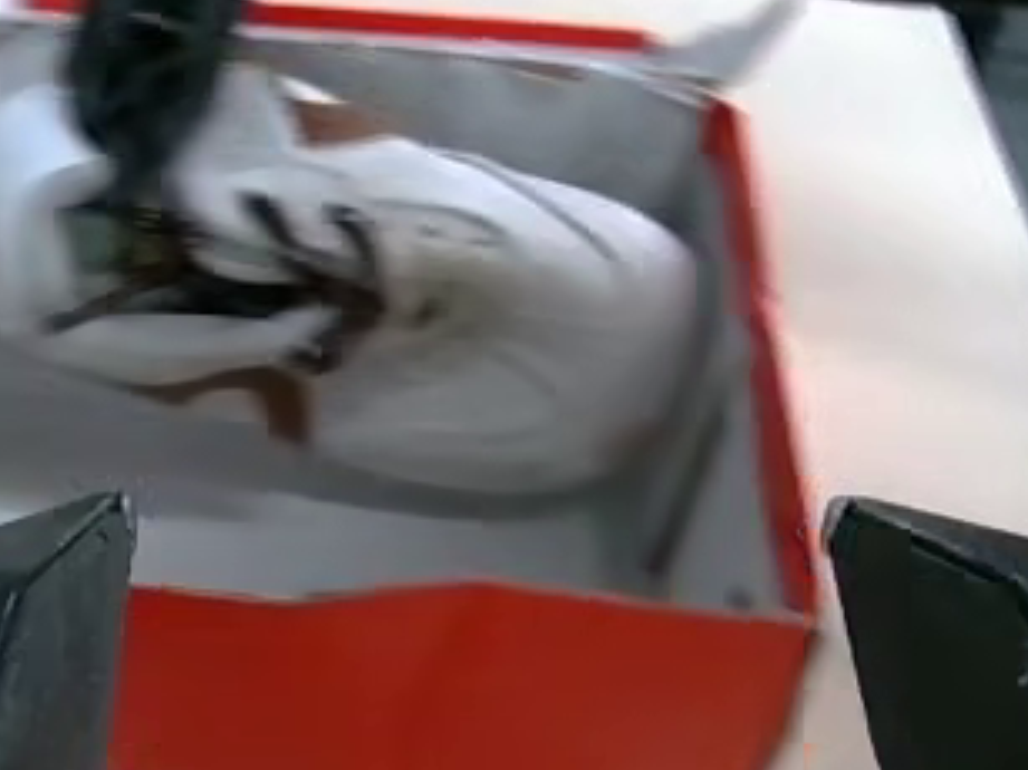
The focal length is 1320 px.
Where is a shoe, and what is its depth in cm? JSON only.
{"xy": [453, 323], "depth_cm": 24.2}
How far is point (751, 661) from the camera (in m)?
0.18
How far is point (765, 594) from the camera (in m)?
0.20
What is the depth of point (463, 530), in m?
0.27
